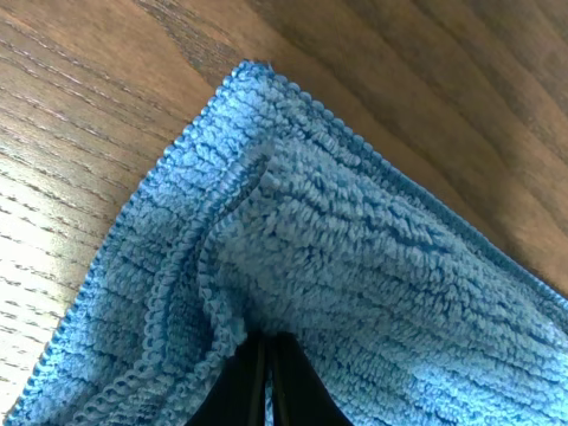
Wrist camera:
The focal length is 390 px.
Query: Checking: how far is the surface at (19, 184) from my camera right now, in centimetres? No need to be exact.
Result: 7cm
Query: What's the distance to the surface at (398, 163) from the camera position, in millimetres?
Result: 99mm
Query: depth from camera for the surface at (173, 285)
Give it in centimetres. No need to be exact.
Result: 8cm
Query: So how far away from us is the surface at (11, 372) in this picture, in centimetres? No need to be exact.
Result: 8cm
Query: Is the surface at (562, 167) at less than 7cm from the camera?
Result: no
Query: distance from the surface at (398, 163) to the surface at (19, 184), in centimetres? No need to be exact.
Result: 9cm
